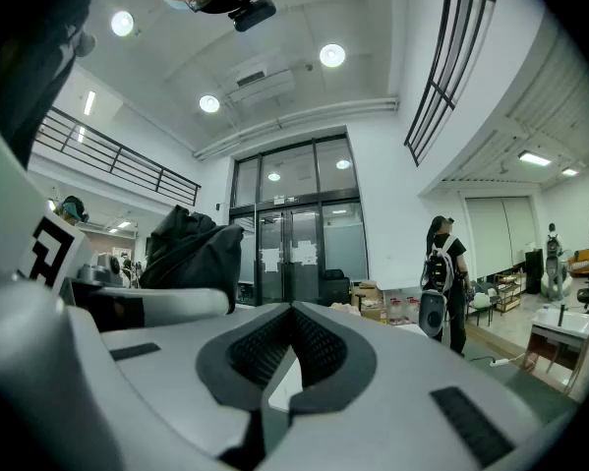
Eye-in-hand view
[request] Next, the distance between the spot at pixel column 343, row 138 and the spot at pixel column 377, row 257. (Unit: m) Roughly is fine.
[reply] Close to 3.2m.
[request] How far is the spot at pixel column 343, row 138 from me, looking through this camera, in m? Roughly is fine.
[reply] It's 3.5m away.
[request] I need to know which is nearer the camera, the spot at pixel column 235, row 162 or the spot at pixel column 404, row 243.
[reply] The spot at pixel column 404, row 243, by the look of it.
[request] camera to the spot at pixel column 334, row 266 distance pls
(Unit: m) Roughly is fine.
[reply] About 3.1m from the camera.
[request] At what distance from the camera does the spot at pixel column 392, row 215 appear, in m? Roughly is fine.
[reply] Roughly 2.6m.
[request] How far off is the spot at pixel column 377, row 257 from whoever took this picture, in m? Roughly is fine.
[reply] Its depth is about 2.6m.
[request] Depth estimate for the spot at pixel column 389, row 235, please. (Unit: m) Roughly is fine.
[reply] Roughly 2.6m from the viewpoint.
